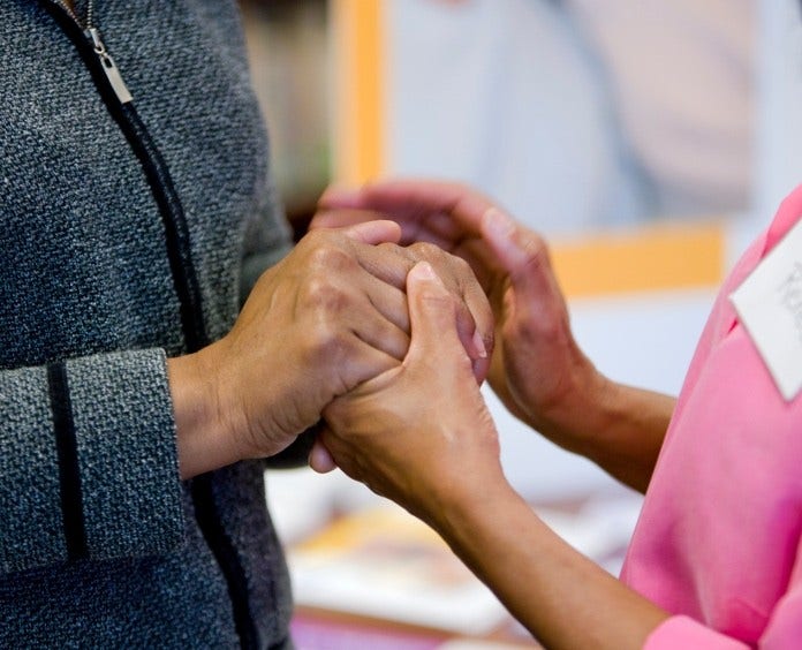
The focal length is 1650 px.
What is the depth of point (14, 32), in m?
1.06
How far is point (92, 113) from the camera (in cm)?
107.3
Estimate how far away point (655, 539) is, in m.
1.03
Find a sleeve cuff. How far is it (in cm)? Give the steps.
Position in the image: (127, 453)
Edges: (115, 354), (136, 554)
Span in pixels = √((136 − 115)² + (554 − 354)²) = 201 px
Actual span ≈ 12.0 cm
Distance from the camera = focal length × actual span / span in pixels = 1650 × 12.0 / 201 = 98.5 cm
